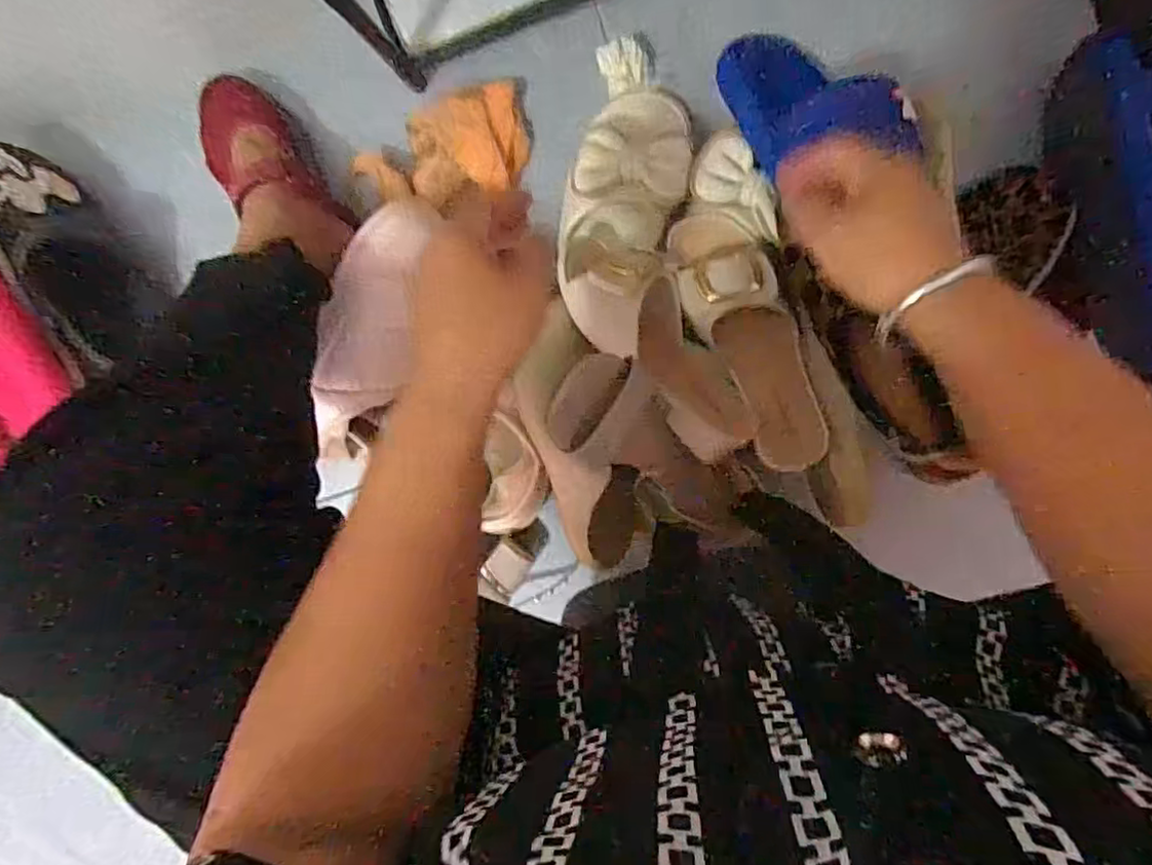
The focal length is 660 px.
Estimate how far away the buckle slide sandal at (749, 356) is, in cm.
54.3
